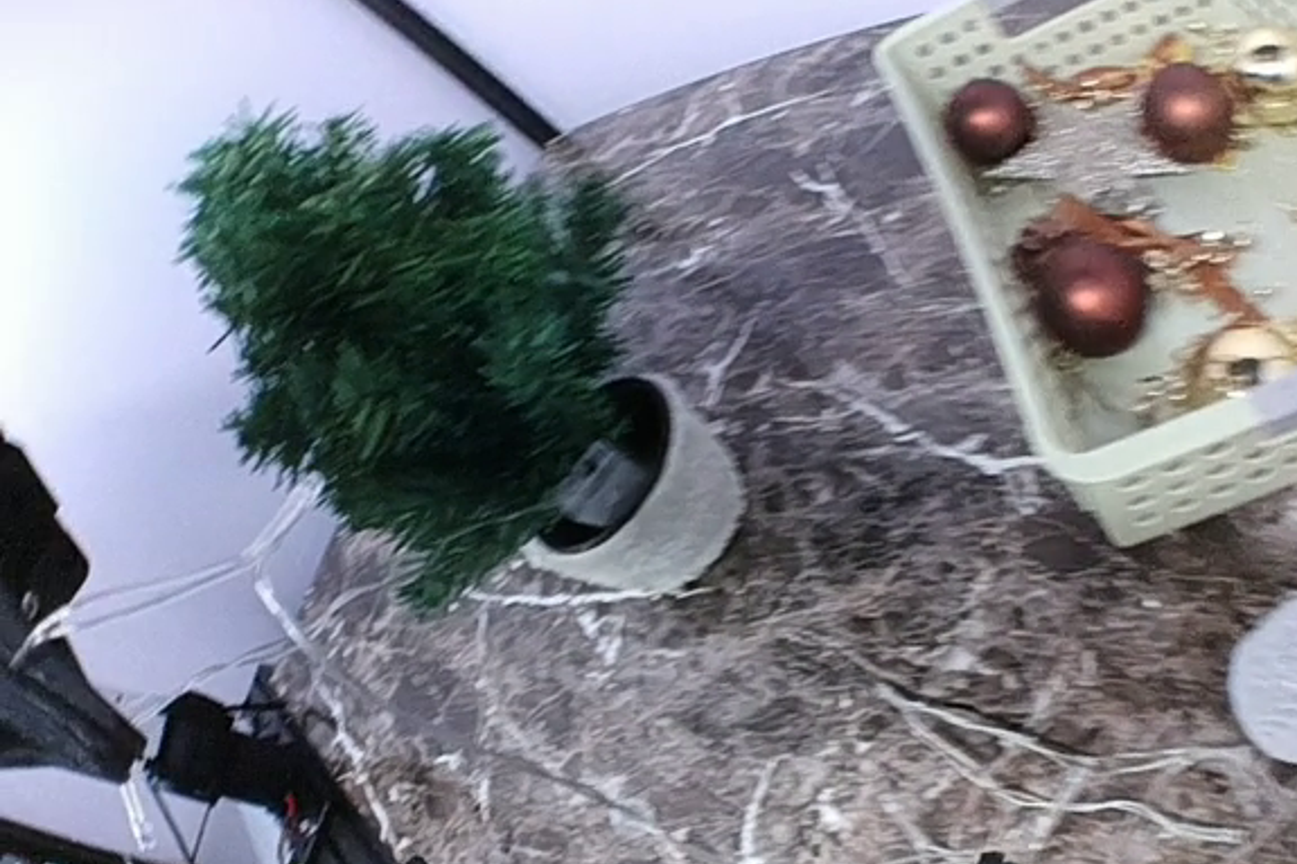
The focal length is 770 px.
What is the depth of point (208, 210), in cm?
23.0
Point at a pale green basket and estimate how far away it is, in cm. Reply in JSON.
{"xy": [930, 50], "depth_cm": 34.5}
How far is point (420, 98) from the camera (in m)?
0.78
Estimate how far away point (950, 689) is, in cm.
28.3
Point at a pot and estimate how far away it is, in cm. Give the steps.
Position in the image: (680, 508)
Edges: (607, 585), (695, 412)
Apparent size = √((695 − 607)² + (585 − 412)²) = 194 px
Actual size ≈ 9.3 cm
Depth = focal length × actual size / apparent size = 770 × 9.3 / 194 = 36.9 cm
